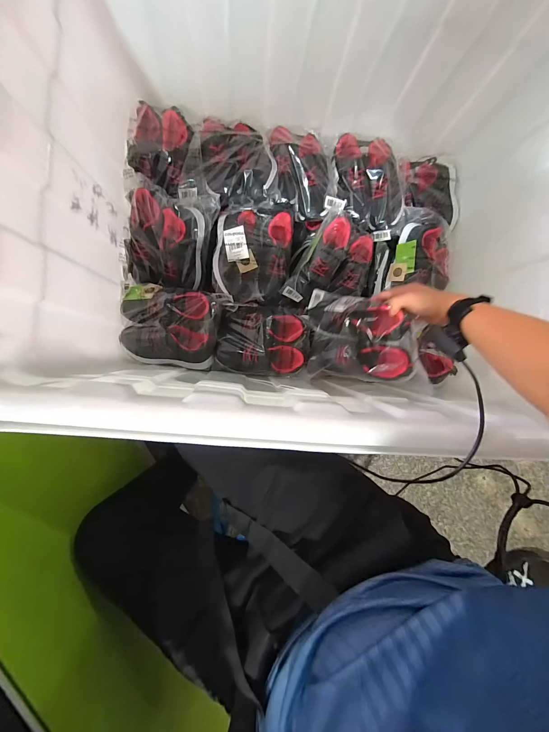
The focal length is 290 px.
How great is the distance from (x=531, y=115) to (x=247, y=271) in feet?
2.045

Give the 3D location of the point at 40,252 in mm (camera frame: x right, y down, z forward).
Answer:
(-358, -174, 437)

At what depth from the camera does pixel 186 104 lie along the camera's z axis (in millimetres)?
654

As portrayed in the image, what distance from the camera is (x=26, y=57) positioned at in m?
0.387

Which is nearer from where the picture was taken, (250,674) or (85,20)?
(250,674)

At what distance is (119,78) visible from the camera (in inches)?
23.46

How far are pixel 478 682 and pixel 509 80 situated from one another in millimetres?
890

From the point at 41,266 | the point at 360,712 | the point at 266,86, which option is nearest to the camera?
the point at 360,712

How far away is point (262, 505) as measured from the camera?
40.1cm

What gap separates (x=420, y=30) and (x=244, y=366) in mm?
687

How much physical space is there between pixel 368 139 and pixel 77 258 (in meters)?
0.715

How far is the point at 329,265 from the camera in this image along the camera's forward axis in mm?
681

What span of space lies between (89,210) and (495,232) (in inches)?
33.62

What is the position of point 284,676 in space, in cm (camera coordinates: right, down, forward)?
(1.1, 32.2, 29.6)

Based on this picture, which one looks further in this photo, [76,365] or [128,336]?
[128,336]

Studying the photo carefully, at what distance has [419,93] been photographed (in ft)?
1.942

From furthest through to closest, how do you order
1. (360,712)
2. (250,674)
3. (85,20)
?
(85,20) → (250,674) → (360,712)

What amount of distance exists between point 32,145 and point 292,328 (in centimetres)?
52.4

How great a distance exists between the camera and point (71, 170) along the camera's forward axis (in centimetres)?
48.4

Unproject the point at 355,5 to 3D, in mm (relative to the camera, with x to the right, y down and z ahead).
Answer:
(135, -598, 473)

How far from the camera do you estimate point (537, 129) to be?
54.2cm

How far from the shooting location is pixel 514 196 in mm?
594

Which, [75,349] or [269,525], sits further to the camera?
[75,349]
